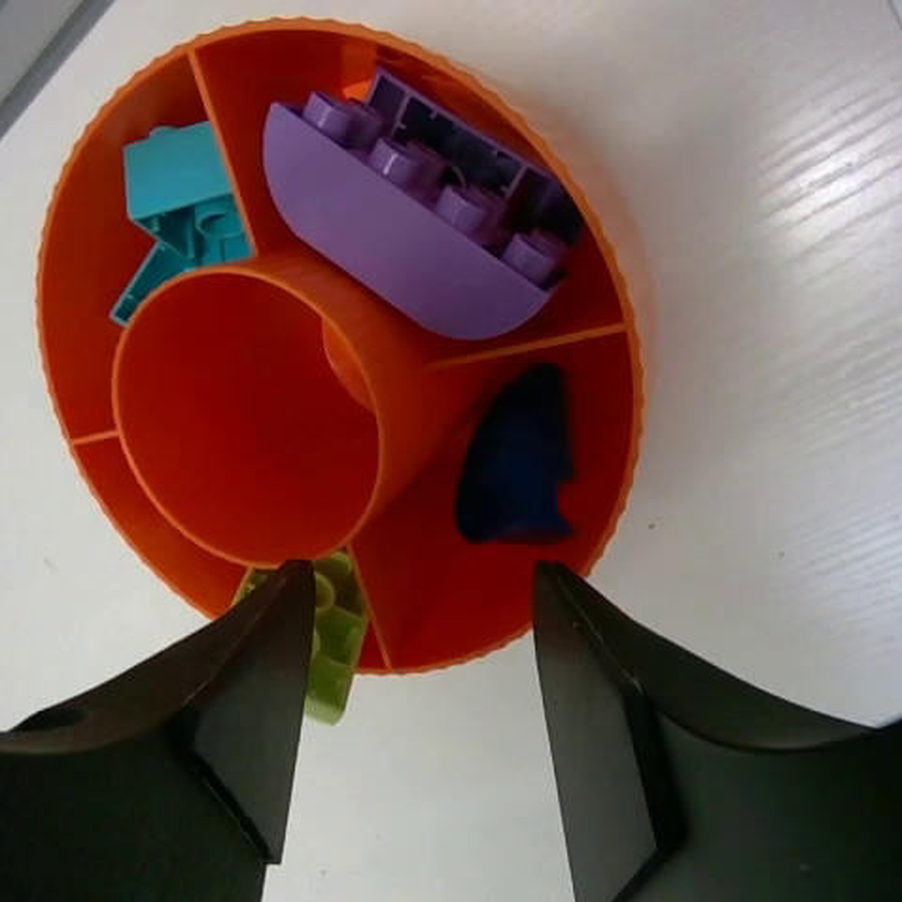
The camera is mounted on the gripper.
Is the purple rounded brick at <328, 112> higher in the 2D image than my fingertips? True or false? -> true
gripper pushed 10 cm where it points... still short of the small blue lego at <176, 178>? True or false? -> false
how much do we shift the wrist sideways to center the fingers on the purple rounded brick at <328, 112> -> 1.7 cm left
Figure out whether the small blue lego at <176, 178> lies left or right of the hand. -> left
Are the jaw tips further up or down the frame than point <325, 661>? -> up
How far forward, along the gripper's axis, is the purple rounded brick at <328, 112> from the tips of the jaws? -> 5.9 cm
